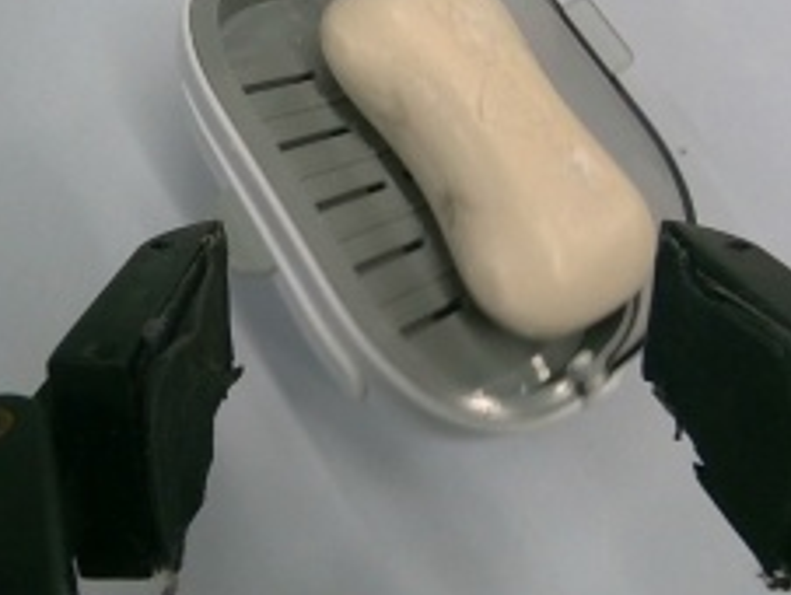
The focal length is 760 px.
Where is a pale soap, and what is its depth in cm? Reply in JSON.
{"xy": [530, 190], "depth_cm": 15.6}
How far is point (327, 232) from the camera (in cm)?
15.0
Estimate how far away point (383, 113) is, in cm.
16.9
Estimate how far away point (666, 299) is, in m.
0.097
